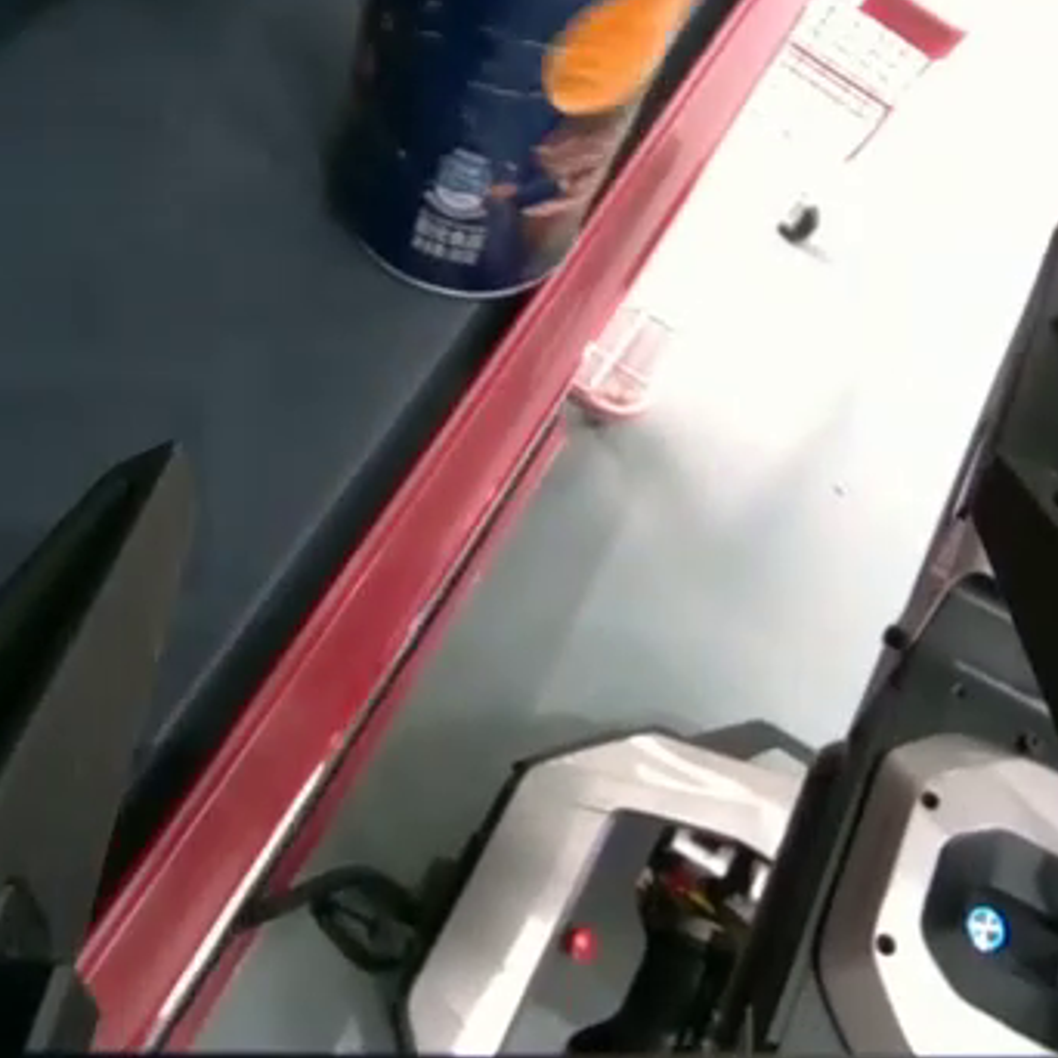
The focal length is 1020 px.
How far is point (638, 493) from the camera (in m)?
1.323
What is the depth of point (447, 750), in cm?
113.4
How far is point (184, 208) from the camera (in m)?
0.242
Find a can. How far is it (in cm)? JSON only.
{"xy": [511, 44], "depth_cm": 19.8}
